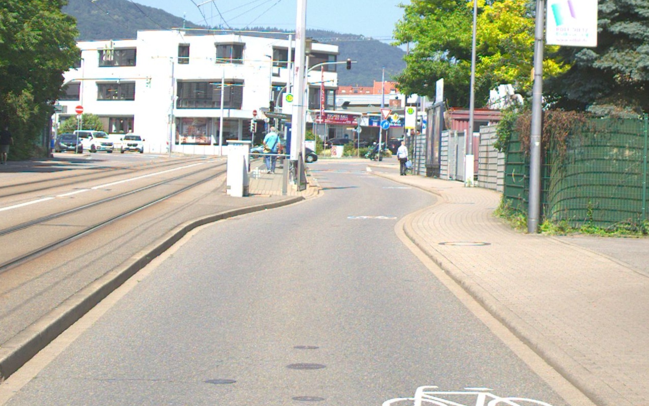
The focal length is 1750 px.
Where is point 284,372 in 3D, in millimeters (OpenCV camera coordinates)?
(-265, 1120, 11697)

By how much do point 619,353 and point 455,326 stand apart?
2502 mm

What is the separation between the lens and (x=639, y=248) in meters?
24.3

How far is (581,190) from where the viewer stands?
27.5 metres

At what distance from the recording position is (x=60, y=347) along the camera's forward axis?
12.7 m

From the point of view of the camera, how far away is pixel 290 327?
47.0ft

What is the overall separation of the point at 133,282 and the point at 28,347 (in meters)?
5.90

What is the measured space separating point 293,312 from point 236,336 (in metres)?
2.03

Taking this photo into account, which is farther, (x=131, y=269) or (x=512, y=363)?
(x=131, y=269)

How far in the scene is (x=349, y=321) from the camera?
14886 millimetres

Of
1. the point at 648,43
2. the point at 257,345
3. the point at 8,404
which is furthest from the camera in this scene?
the point at 648,43

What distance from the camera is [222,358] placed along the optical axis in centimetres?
1232

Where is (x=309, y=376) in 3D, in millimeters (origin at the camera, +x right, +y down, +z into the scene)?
(-95, 1108, 11361)

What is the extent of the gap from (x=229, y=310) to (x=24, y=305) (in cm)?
211

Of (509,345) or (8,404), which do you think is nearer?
(8,404)

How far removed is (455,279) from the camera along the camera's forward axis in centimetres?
1957

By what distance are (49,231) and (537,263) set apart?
7.45 m

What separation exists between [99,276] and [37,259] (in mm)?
1933

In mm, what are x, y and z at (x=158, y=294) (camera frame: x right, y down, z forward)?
(-1630, 892, 17262)

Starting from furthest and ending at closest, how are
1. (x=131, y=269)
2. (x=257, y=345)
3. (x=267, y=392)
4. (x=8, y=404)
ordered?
(x=131, y=269) → (x=257, y=345) → (x=267, y=392) → (x=8, y=404)

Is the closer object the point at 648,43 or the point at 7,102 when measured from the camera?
the point at 648,43

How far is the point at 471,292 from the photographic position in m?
17.9

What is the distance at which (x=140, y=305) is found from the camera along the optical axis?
16036mm
